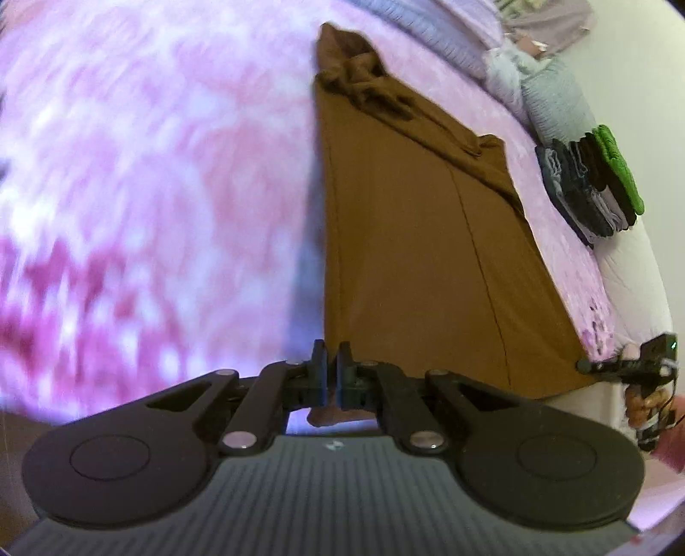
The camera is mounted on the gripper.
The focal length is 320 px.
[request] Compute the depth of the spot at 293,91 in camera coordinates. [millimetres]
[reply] Approx. 303 millimetres
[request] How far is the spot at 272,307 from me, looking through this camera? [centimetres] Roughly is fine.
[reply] Approx. 21 centimetres
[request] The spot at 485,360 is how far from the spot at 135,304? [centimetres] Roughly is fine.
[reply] Approx. 30 centimetres
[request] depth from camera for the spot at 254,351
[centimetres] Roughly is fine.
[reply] Approx. 19 centimetres
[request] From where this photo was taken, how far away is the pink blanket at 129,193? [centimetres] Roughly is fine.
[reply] Approx. 18 centimetres
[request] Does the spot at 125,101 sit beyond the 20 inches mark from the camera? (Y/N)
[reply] N
